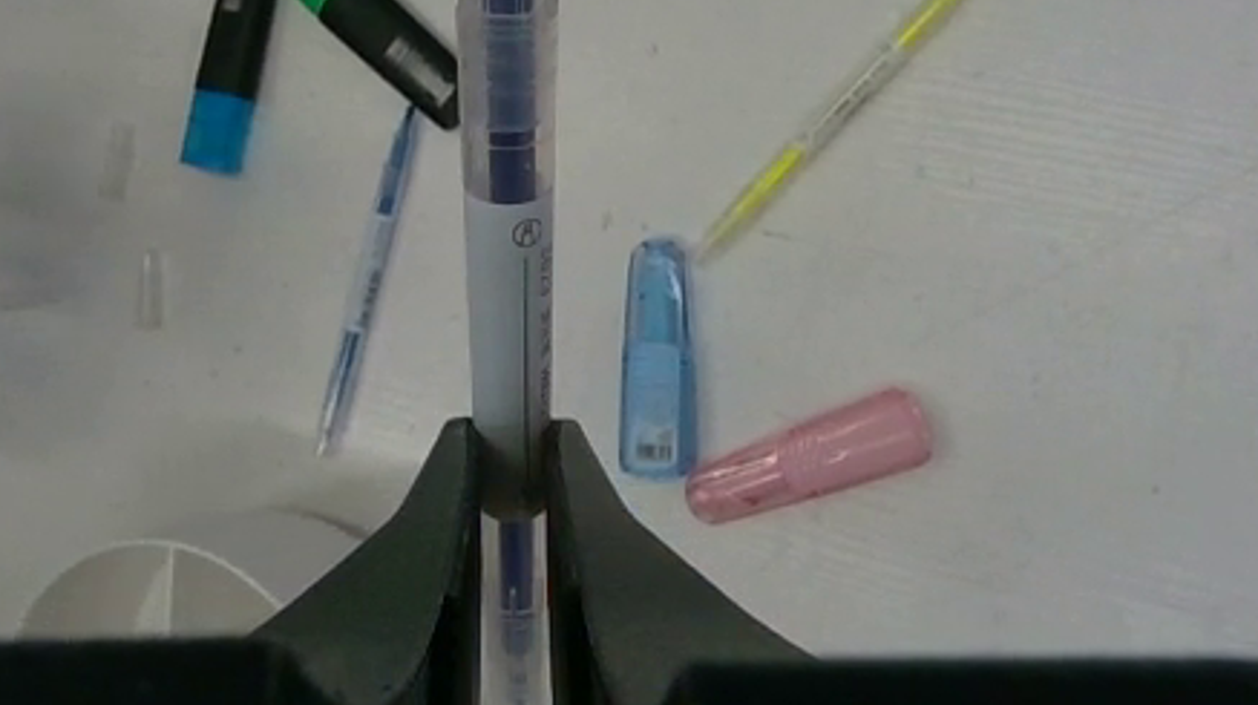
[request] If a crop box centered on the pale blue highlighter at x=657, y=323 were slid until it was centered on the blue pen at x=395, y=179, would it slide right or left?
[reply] Left.
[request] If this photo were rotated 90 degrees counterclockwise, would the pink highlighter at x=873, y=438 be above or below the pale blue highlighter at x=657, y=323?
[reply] Above.
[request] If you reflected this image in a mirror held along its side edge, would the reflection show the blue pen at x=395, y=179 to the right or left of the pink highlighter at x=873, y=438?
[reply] Right.
